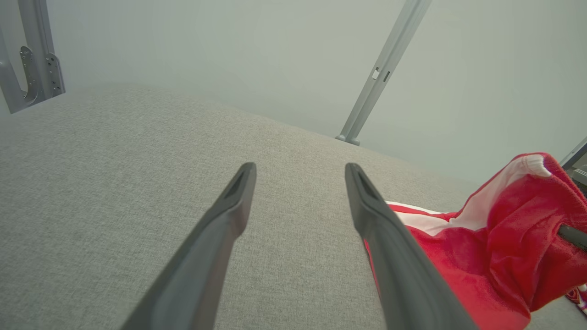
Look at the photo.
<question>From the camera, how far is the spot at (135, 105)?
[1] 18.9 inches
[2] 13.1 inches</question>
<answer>[2] 13.1 inches</answer>
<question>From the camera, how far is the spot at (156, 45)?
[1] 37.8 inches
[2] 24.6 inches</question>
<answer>[2] 24.6 inches</answer>
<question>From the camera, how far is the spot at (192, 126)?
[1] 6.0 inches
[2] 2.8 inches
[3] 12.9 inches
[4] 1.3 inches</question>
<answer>[3] 12.9 inches</answer>
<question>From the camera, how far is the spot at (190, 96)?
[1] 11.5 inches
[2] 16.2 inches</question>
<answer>[2] 16.2 inches</answer>
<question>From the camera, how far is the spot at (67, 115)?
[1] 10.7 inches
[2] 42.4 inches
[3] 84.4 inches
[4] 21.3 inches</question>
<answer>[1] 10.7 inches</answer>
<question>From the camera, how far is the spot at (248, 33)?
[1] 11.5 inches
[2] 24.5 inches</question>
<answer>[2] 24.5 inches</answer>
